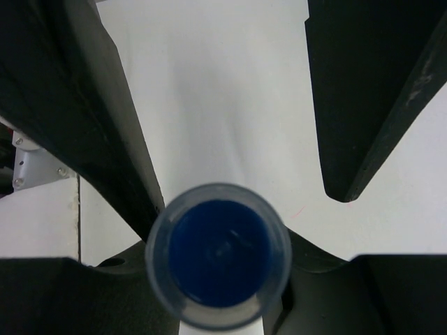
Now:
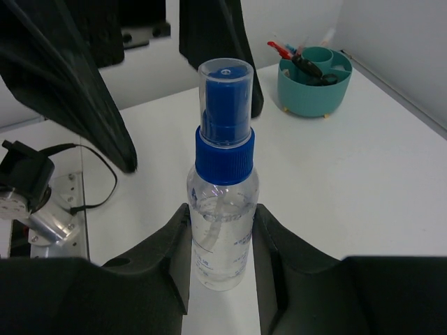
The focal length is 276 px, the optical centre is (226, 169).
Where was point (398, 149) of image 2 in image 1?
out of view
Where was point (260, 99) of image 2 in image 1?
moved
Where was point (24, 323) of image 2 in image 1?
on the gripper
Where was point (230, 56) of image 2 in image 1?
moved
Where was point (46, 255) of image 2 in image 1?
[32, 161]
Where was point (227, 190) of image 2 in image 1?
moved
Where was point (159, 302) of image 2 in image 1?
on the gripper
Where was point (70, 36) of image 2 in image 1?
moved
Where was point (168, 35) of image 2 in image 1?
moved
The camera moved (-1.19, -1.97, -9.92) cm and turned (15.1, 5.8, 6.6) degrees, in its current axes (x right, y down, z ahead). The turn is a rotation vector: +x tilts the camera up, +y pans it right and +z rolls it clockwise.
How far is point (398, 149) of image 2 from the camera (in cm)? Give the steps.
Match in image 1: out of view, so can't triangulate
Depth by eye: about 53.0 cm
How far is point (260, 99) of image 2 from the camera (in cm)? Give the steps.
Match in image 1: it moved, so can't triangulate
Depth by eye: about 14.2 cm
